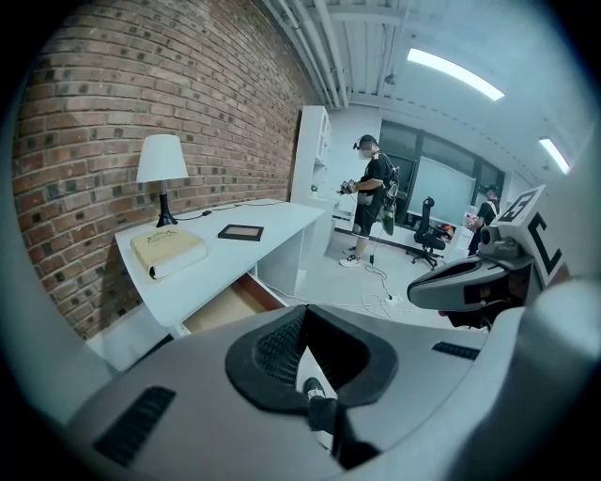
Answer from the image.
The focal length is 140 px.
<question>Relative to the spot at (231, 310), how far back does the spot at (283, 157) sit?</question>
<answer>101.1 cm, approximately.</answer>
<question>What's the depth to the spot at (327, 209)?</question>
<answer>It's roughly 170.2 cm from the lens.</answer>
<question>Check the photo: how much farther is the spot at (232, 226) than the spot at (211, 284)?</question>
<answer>By about 27.2 cm.</answer>
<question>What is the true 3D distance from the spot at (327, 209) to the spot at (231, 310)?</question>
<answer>Estimated: 150.1 cm.</answer>
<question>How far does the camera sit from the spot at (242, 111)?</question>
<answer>Around 75.0 cm.</answer>
